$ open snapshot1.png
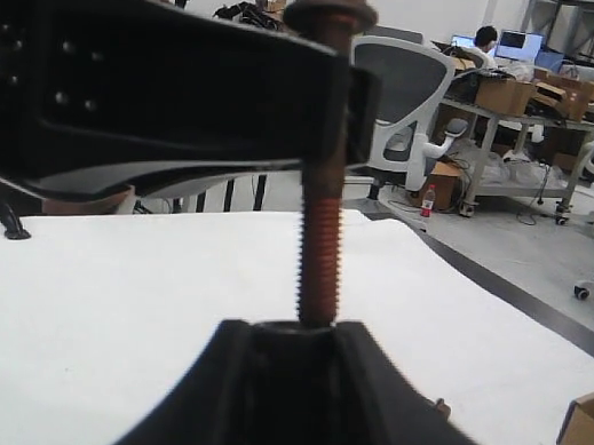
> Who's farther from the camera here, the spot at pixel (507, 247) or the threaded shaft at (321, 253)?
The spot at pixel (507, 247) is the farther one.
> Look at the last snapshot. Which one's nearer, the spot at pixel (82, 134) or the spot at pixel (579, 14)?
Looks like the spot at pixel (82, 134).
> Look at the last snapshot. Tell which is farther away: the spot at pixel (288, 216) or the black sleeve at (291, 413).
the spot at pixel (288, 216)
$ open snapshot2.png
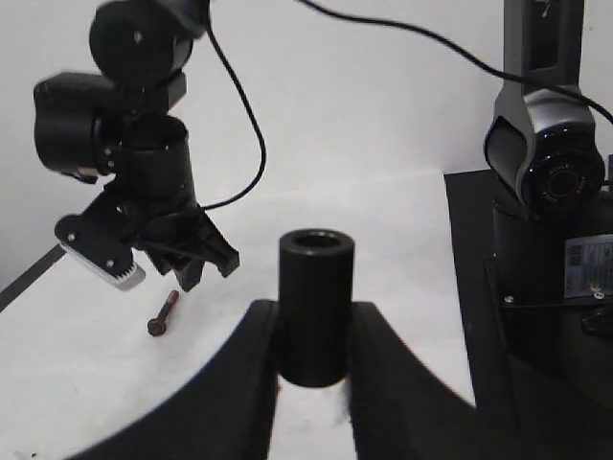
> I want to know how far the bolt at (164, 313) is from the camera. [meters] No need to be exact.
Approximately 0.52 meters.
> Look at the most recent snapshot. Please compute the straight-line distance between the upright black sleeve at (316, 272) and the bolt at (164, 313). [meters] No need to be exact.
About 0.46 meters.
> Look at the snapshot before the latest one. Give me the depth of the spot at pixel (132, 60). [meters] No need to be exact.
It's about 0.12 meters away.
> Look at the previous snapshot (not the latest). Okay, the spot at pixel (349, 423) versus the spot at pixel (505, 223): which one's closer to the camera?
Closer: the spot at pixel (349, 423)
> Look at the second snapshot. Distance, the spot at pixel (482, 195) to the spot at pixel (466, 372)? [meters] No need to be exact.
Just about 0.30 meters.
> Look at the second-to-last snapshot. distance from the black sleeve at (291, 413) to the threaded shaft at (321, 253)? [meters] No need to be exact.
That's roughly 0.03 meters.
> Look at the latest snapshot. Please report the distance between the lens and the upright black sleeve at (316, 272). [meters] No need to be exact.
It's roughly 0.10 meters from the lens.
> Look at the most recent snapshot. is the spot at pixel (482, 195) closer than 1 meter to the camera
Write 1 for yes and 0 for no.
1
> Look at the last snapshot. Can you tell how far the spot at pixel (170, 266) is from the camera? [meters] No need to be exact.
It's 0.42 meters away.
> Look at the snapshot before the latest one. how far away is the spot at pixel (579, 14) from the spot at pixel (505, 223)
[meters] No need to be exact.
About 3.39 meters.
